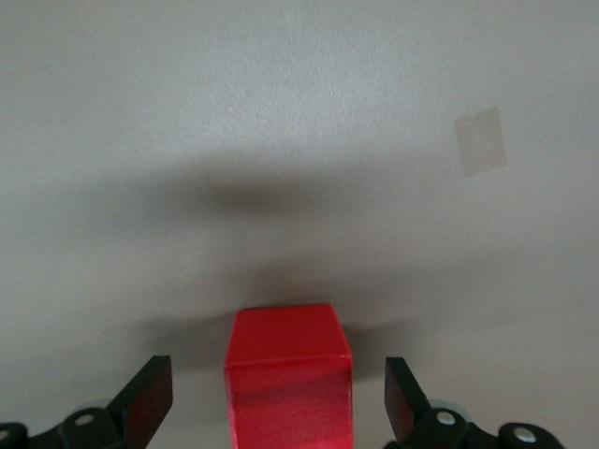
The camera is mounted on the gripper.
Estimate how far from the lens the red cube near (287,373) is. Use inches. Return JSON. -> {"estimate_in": 5}
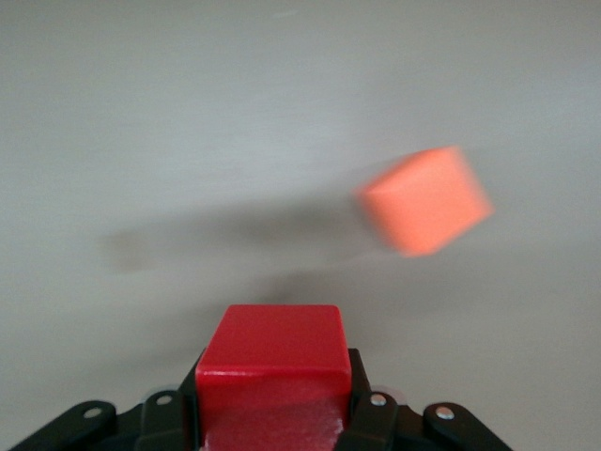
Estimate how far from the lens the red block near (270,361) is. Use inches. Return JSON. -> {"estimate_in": 5}
